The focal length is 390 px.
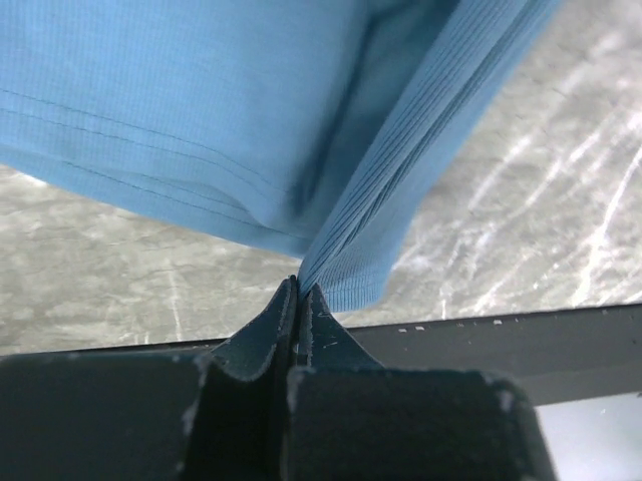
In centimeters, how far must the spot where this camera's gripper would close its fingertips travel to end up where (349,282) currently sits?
3.8

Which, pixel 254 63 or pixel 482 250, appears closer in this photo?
pixel 254 63

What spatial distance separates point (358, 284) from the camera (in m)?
0.188

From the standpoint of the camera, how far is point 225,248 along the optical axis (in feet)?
0.592

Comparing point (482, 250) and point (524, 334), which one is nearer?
point (482, 250)

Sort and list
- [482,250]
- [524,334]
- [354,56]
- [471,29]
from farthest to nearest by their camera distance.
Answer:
[524,334] > [482,250] > [354,56] > [471,29]

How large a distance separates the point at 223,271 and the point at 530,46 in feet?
0.516

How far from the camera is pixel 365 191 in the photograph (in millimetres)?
133

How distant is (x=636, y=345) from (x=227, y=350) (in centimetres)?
33.7

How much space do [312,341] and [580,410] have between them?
37.8 centimetres

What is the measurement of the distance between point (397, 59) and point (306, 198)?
2.53 inches

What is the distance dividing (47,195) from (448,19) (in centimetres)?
15.7

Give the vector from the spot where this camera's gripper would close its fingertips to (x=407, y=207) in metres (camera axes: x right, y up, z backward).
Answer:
(0.044, 0.033, -0.021)

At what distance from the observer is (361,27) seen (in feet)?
0.430

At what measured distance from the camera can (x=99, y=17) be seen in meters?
0.117

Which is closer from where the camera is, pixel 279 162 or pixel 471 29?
pixel 471 29

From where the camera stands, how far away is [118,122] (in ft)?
0.439

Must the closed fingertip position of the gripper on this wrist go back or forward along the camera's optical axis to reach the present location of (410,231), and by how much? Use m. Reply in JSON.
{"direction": "forward", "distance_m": 0.042}

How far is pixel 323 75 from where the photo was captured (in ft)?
0.454

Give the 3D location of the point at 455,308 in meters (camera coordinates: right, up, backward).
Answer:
(0.082, -0.039, -0.235)

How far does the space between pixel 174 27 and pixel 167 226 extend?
0.079 meters

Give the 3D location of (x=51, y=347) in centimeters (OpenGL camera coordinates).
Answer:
(-14.1, -5.5, -20.4)

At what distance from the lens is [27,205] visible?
0.152 meters

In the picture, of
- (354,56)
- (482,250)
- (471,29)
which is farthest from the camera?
(482,250)

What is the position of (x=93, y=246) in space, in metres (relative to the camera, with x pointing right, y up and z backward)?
(-0.098, -0.001, -0.169)

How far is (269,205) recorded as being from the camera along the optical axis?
0.165 meters

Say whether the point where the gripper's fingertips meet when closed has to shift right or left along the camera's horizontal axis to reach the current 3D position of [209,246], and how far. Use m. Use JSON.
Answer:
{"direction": "left", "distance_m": 0.044}
